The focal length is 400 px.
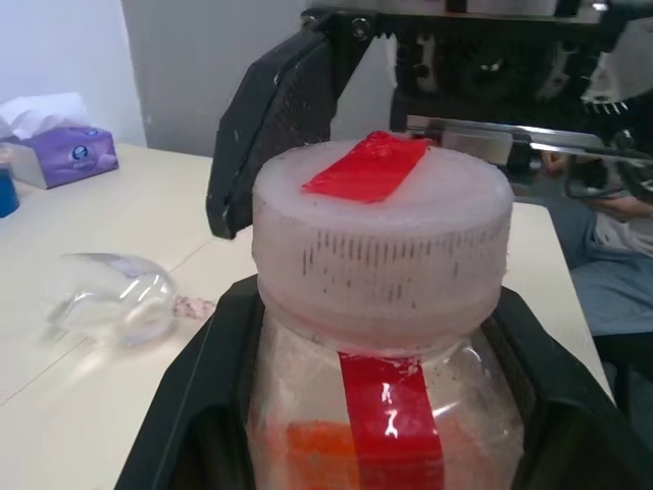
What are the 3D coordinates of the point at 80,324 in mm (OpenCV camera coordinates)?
(-183, 58, 296)

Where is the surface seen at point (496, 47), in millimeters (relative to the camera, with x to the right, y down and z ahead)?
(46, -54, 108)

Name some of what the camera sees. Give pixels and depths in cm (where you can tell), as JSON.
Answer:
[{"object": "seated person", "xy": [612, 266], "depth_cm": 90.1}, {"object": "wine glass", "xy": [111, 297]}]

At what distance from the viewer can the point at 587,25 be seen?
100 mm

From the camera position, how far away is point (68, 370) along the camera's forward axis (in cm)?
28.7

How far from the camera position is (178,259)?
16.48 inches

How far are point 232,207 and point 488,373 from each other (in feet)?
0.169

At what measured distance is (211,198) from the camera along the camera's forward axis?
71 millimetres

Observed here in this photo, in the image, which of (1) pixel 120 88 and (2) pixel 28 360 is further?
(1) pixel 120 88

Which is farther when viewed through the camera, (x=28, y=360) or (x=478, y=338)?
(x=28, y=360)

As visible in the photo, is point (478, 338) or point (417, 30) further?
point (417, 30)

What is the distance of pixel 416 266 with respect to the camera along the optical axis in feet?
0.178

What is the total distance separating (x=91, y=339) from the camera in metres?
0.313

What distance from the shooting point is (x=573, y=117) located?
0.113 metres

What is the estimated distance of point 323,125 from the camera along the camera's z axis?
0.106 metres

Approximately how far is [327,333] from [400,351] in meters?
0.011

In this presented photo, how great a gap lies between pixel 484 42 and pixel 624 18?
0.032 m

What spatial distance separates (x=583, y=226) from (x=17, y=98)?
1.068 m
